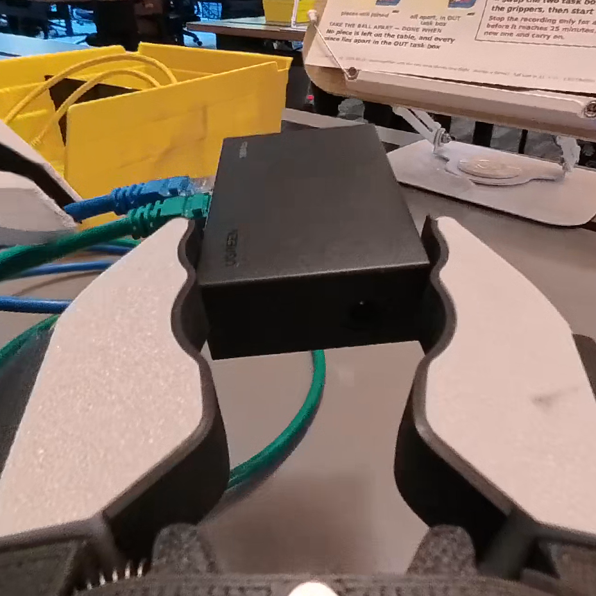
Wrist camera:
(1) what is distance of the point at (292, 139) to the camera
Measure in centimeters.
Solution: 16.8 cm
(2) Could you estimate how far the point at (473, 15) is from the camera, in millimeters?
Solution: 381 mm
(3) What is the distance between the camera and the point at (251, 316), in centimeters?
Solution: 11.8 cm
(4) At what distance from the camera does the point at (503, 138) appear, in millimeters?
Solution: 2793 mm
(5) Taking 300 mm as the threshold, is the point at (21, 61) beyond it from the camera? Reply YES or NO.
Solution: YES
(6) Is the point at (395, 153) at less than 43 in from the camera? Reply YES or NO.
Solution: YES
